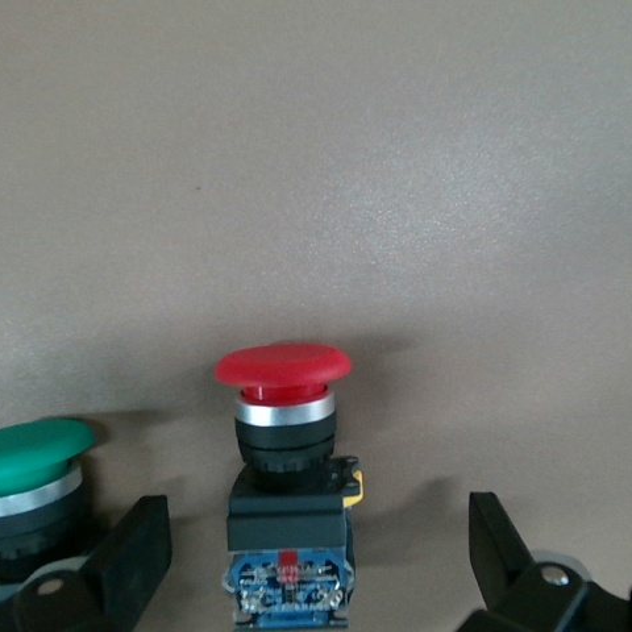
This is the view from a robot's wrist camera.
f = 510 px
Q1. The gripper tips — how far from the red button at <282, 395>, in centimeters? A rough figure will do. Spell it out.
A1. four centimetres

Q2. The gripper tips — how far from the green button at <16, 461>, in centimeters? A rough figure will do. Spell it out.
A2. nine centimetres

